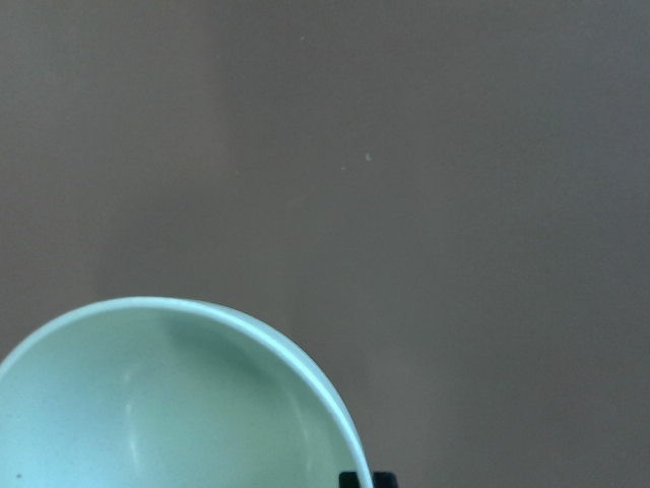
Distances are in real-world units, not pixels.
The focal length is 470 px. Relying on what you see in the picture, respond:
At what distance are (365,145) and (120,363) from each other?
138mm

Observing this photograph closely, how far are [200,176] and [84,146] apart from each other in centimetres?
7.7

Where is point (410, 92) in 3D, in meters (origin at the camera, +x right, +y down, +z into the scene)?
(0.038, -0.066, 0.206)

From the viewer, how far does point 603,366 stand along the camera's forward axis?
190 mm

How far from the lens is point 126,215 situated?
25.9 cm

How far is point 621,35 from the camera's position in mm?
179

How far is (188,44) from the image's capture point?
0.239 meters

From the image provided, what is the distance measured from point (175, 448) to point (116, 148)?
6.33 inches

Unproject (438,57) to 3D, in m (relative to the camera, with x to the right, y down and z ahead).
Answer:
(0.048, -0.079, 0.201)

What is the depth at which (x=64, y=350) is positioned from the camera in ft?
0.573

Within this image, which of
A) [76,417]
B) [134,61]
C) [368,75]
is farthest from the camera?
[134,61]

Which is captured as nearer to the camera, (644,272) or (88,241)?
(644,272)

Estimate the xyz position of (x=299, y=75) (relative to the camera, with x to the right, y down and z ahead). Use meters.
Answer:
(-0.012, -0.079, 0.221)

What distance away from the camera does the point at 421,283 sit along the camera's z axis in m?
0.210

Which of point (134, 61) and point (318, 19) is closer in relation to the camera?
point (318, 19)

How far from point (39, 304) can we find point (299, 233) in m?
0.176

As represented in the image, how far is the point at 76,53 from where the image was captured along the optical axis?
26.1cm

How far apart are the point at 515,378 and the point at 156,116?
217 mm

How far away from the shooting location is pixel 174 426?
0.189 meters

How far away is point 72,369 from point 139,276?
88mm

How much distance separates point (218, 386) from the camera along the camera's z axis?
0.191 metres

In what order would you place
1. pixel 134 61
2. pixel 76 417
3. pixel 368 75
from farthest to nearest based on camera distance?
pixel 134 61 > pixel 368 75 > pixel 76 417

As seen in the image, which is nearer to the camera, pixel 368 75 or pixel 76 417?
pixel 76 417
